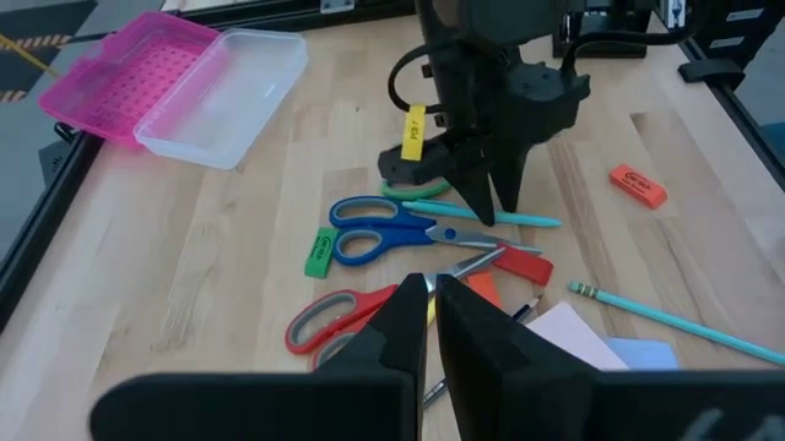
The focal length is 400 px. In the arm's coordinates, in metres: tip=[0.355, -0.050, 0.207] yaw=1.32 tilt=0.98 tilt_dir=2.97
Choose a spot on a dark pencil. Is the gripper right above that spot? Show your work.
Dark pencil: pixel (437, 391)
Going straight down, the gripper lands at: (445, 426)
Offset right in the picture ~ -0.004 m
Offset up in the picture ~ 0.023 m
Picture right, in the arm's axes = (cos(yaw), sin(yaw)) = (cos(1.32), sin(1.32)) = (0.248, 0.969)
Picture up, in the arm's axes = (-sin(yaw), cos(yaw)) = (-0.969, 0.248)
Move = offset right * picture right + offset up * picture up = -0.004 * (0.248, 0.969) + 0.023 * (-0.969, 0.248) = (-0.023, 0.002) m
Goal = tip + move = (0.355, -0.050) + (-0.023, 0.002) = (0.332, -0.048) m
Distance to move = sqrt((-0.023)**2 + 0.002**2) = 0.023 m
Lined up (within 0.02 m)? 0.023 >= 0.02, so no
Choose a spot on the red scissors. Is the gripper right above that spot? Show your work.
Red scissors: pixel (336, 332)
Going straight down, the gripper lands at: (445, 426)
Offset right in the picture ~ -0.082 m
Offset up in the picture ~ 0.069 m
Picture right, in the arm's axes = (cos(yaw), sin(yaw)) = (cos(1.32), sin(1.32)) = (0.248, 0.969)
Picture up, in the arm's axes = (-sin(yaw), cos(yaw)) = (-0.969, 0.248)
Move = offset right * picture right + offset up * picture up = -0.082 * (0.248, 0.969) + 0.069 * (-0.969, 0.248) = (-0.087, -0.062) m
Goal = tip + move = (0.355, -0.050) + (-0.087, -0.062) = (0.268, -0.112) m
Distance to move = sqrt((-0.087)**2 + (-0.062)**2) = 0.107 m
Lined up (within 0.02 m)? 0.107 >= 0.02, so no
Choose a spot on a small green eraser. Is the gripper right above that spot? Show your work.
Small green eraser: pixel (317, 263)
Going straight down, the gripper lands at: (445, 426)
Offset right in the picture ~ -0.105 m
Offset up in the picture ~ 0.133 m
Picture right, in the arm's axes = (cos(yaw), sin(yaw)) = (cos(1.32), sin(1.32)) = (0.248, 0.969)
Picture up, in the arm's axes = (-sin(yaw), cos(yaw)) = (-0.969, 0.248)
Move = offset right * picture right + offset up * picture up = -0.105 * (0.248, 0.969) + 0.133 * (-0.969, 0.248) = (-0.155, -0.069) m
Goal = tip + move = (0.355, -0.050) + (-0.155, -0.069) = (0.200, -0.119) m
Distance to move = sqrt((-0.155)**2 + (-0.069)**2) = 0.170 m
Lined up (within 0.02 m)? 0.170 >= 0.02, so no
